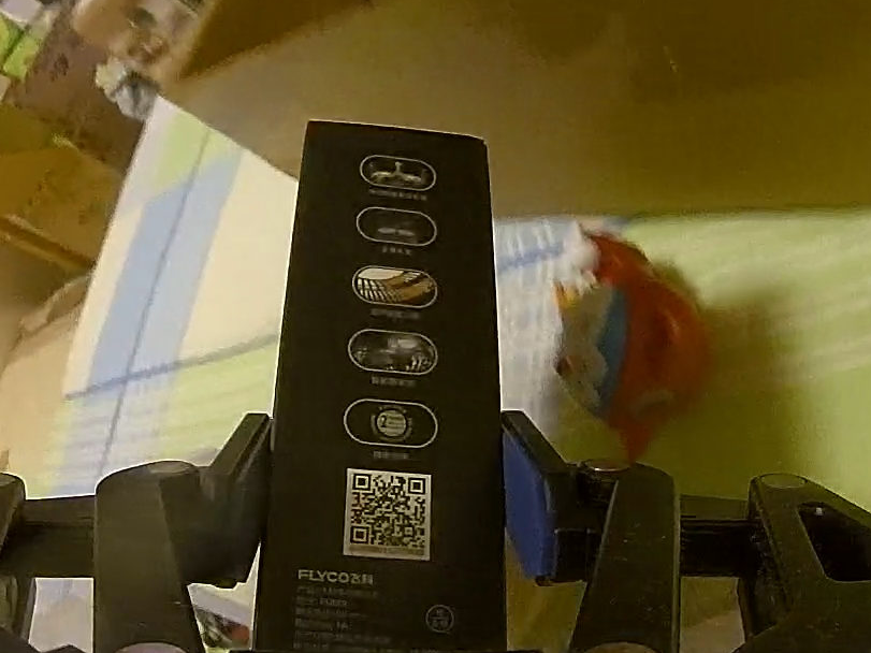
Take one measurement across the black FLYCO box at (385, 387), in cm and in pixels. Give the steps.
True span ≈ 3.5 cm
Opposite edges: (276, 387), (497, 387)
Apparent span = 497 − 276 = 221 px
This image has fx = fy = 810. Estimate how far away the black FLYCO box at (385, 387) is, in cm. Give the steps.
Depth = focal length × true span / apparent span = 810 × 3.5 / 221 = 12.8 cm
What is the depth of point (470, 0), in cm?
18.5
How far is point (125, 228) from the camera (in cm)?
70.0
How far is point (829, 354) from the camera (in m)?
0.21
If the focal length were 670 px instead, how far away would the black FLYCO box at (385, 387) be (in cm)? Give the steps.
Depth = focal length × true span / apparent span = 670 × 3.5 / 221 = 10.6 cm
